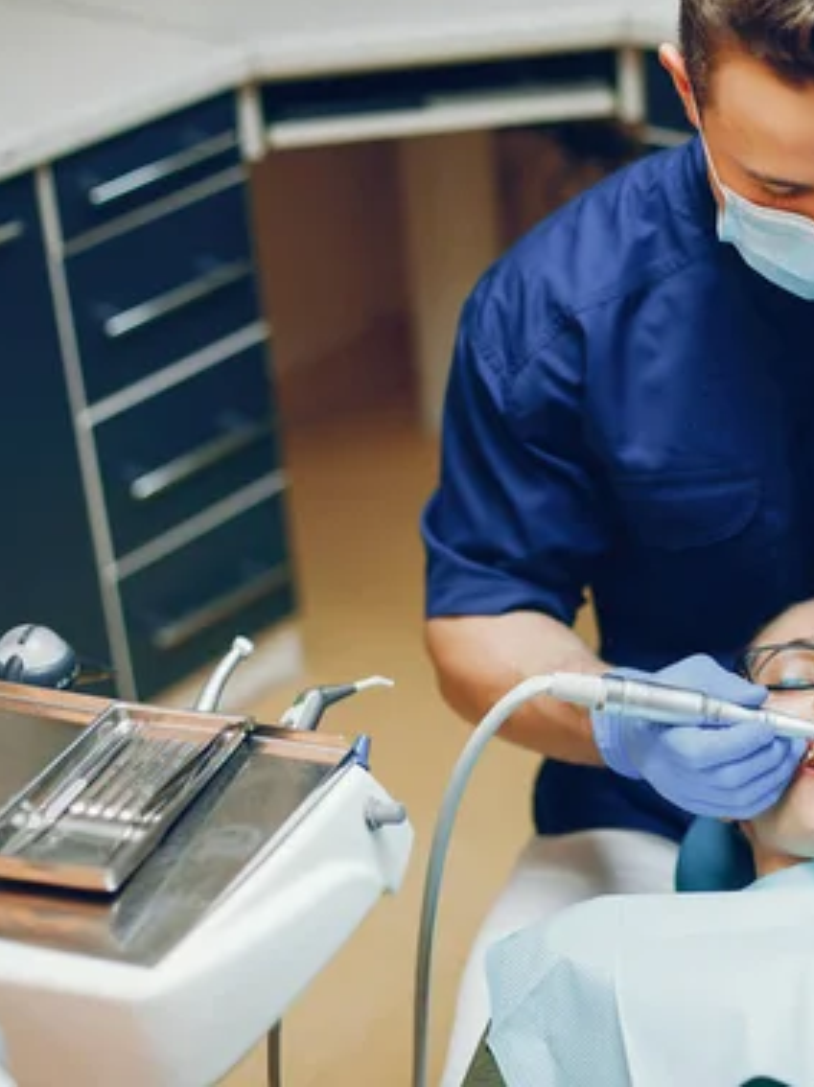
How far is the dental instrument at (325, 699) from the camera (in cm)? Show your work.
Opposite edges: (283, 727), (377, 675)
Actual span: about 6.7 cm
Apparent span = sqrt((377 - 283)^2 + (727 - 675)^2) = 107 px
Focal length: about 2010 px
Distance = focal length * actual span / apparent span = 2010 * 6.7 / 107 = 125.9 cm
